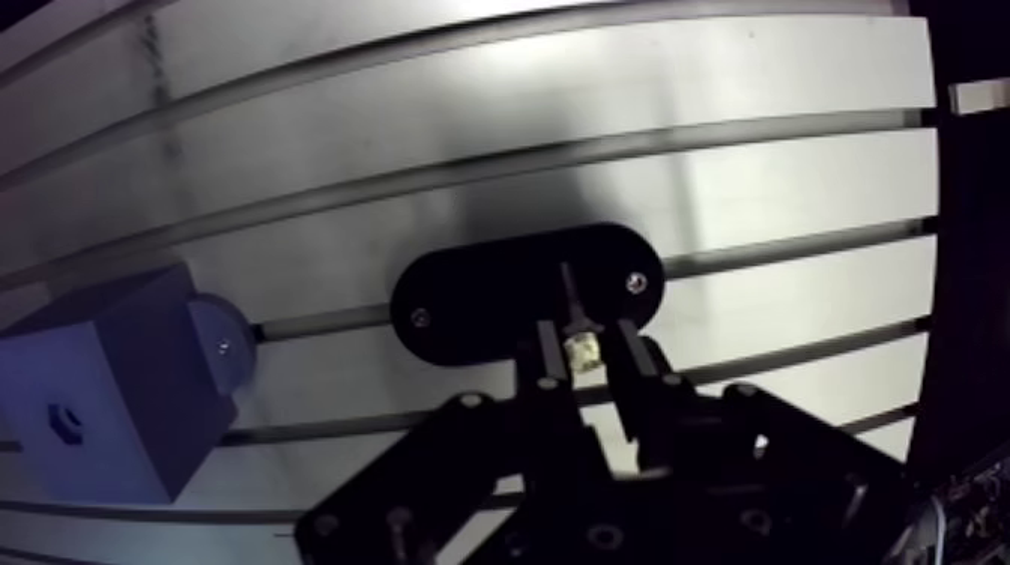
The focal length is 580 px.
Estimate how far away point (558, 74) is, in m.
0.196
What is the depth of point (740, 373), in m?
0.236
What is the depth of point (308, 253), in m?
0.221
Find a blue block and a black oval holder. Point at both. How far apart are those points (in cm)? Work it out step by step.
Blue block: pixel (104, 394), depth ≈ 16.6 cm
Black oval holder: pixel (496, 296), depth ≈ 21.0 cm
Difference in the image plane ≈ 14.0 cm
Depth difference = 21.0 - 16.6 = 4.4 cm
Straight-line distance = sqrt(difference in the image plane^2 + depth difference^2) = sqrt(14.0^2 + 4.4^2) = 14.7 cm
